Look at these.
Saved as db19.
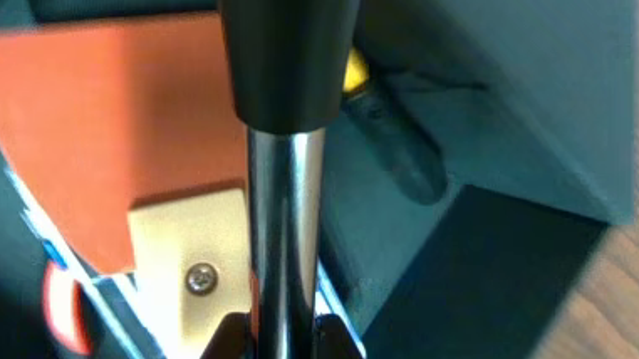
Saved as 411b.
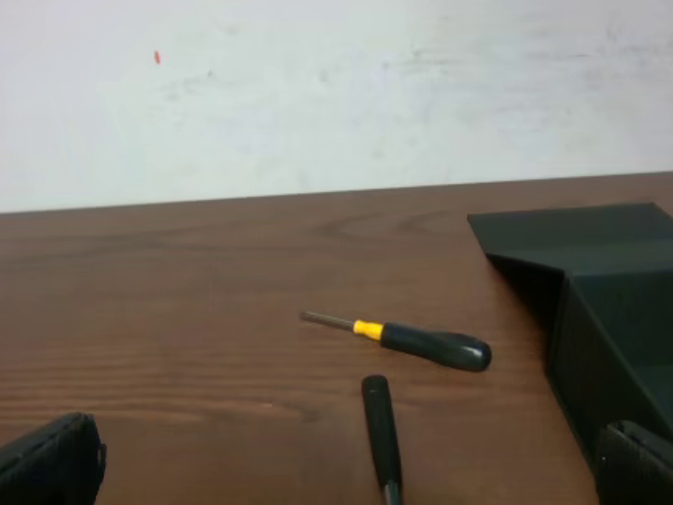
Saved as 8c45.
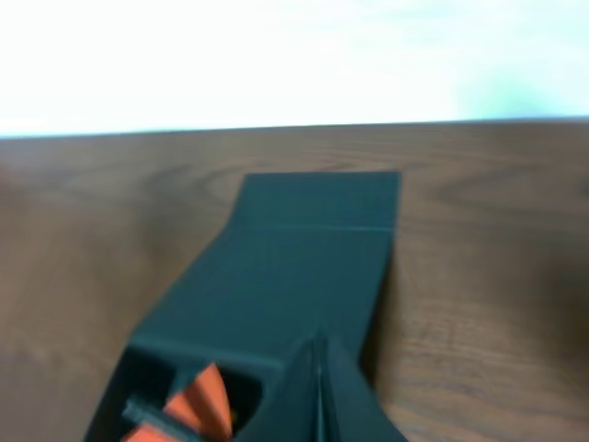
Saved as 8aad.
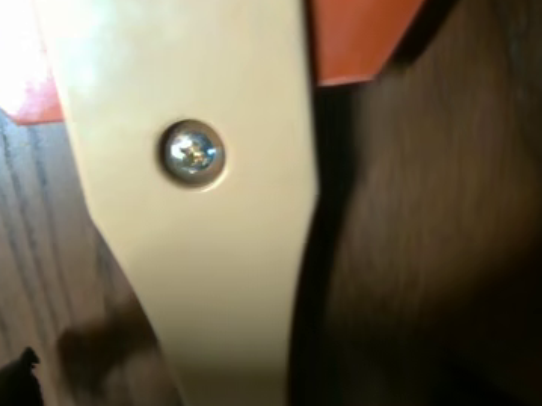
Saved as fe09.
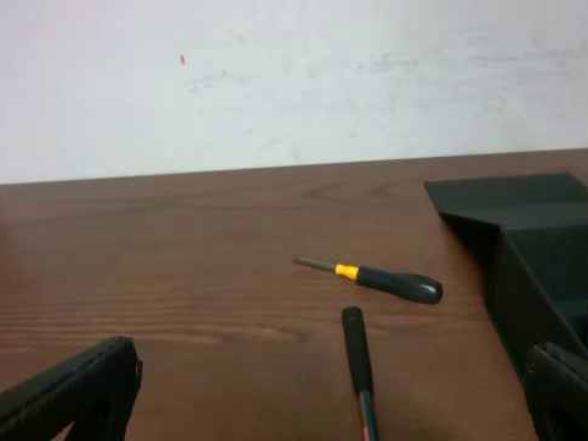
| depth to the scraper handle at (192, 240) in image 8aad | 3 inches |
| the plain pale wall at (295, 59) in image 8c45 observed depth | 17 inches |
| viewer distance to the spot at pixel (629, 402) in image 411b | 9 inches |
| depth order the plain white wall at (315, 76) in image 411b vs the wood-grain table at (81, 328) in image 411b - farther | The plain white wall |
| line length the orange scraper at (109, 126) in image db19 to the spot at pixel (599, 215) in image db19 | 6 inches |
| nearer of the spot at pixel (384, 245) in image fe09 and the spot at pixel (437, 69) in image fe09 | The spot at pixel (384, 245) in image fe09 |
